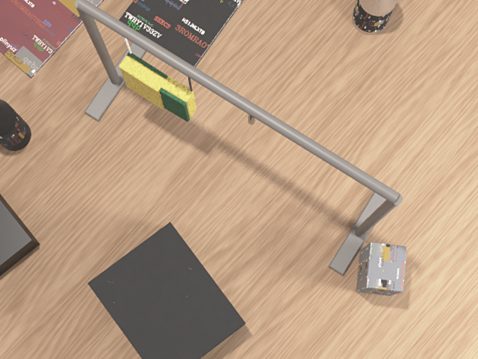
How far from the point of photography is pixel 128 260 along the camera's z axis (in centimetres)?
152.3

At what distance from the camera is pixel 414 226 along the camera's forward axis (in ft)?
5.36

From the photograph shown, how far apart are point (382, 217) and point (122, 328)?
46.7cm

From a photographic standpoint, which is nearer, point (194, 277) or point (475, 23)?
point (194, 277)

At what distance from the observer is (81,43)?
169.2 centimetres

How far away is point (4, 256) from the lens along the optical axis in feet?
5.11

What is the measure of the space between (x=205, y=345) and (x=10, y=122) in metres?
0.49

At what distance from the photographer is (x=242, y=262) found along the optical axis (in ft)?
5.32

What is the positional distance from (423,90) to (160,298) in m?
0.61

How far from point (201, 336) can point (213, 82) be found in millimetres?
456

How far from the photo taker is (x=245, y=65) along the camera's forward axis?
1.69 metres

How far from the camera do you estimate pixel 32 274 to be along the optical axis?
1.62 metres

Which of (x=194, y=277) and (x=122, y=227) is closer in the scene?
(x=194, y=277)

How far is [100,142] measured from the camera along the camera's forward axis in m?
1.66

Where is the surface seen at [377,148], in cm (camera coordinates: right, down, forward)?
(25.1, -5.6, 165.9)

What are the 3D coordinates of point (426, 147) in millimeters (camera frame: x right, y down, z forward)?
(339, -57, 1659)
